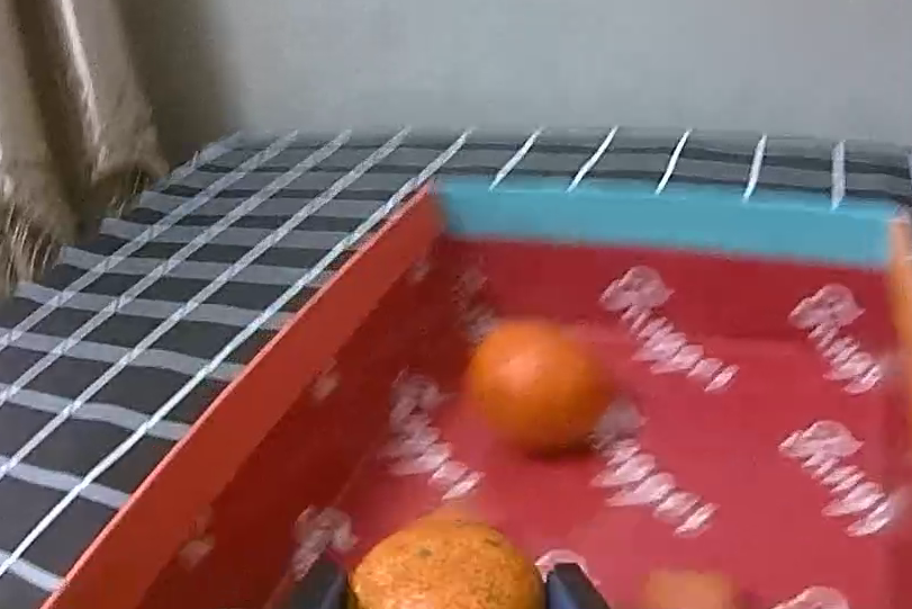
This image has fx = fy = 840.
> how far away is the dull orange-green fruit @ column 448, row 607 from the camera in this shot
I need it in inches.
Approx. 5 in
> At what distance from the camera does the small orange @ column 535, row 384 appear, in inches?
Approx. 9 in
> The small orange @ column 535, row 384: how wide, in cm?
Approx. 4 cm
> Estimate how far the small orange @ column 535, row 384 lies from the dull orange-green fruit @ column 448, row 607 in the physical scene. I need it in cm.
Approx. 11 cm
